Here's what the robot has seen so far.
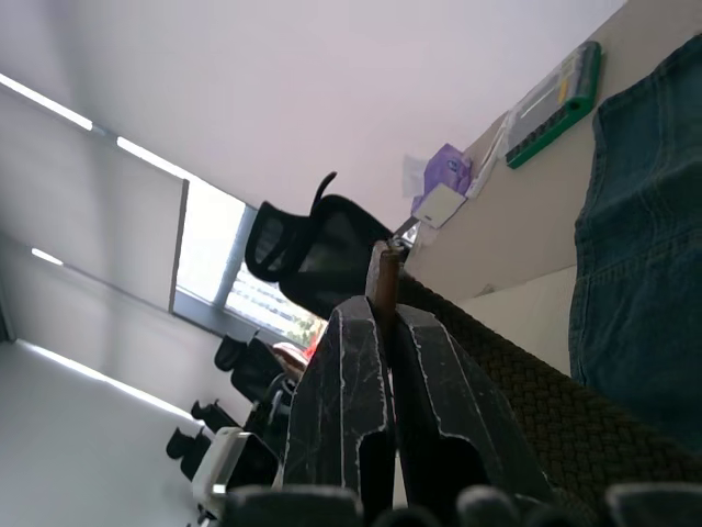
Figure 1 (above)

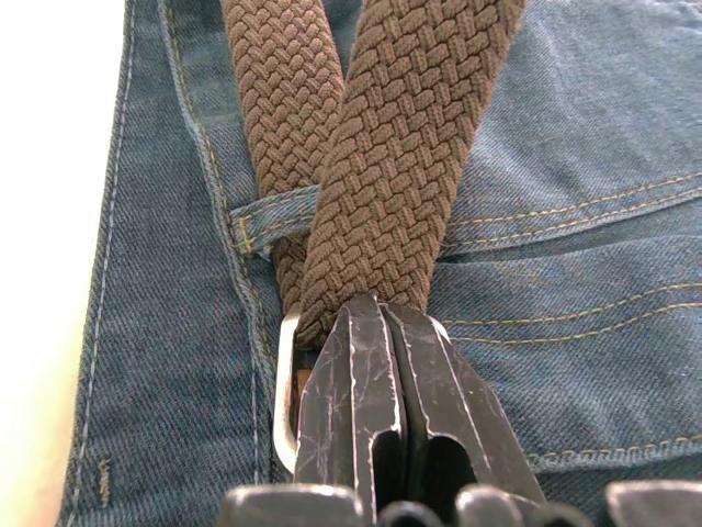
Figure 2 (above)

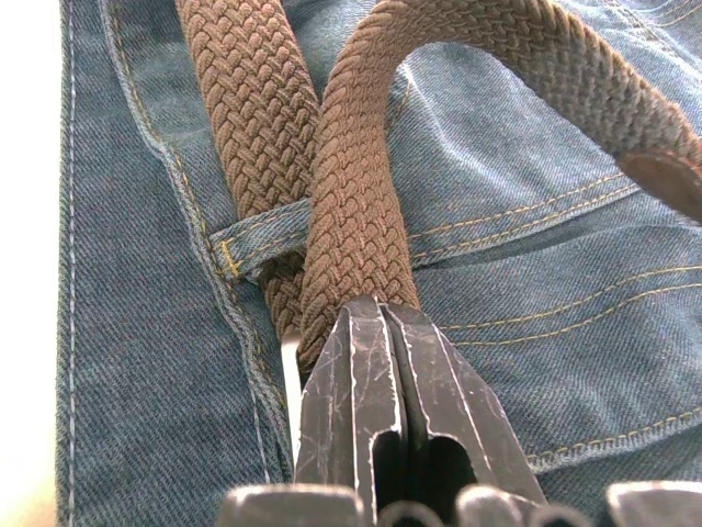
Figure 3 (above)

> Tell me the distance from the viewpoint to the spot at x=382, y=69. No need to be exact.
Around 11 cm.
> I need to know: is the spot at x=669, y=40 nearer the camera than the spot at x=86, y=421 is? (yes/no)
No
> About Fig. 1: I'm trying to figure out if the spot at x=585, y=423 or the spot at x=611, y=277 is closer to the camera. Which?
It's the spot at x=585, y=423.
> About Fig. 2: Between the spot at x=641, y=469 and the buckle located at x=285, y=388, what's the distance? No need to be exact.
Approximately 8 cm.
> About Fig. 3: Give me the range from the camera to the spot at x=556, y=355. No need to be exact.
About 11 cm from the camera.
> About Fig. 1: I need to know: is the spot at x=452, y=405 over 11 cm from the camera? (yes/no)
No
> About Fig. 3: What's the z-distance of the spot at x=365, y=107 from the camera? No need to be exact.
It's about 11 cm away.
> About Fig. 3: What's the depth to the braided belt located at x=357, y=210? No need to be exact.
Looks like 10 cm.
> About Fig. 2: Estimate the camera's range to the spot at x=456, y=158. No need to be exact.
It's 9 cm away.
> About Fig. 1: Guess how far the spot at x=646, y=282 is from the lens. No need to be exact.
29 cm.
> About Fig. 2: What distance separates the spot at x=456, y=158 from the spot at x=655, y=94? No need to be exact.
Best guess: 12 cm.
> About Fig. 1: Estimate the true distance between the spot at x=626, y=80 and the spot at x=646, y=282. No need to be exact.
The distance is about 28 cm.
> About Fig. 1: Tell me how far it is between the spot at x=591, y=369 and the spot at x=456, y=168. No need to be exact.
~53 cm
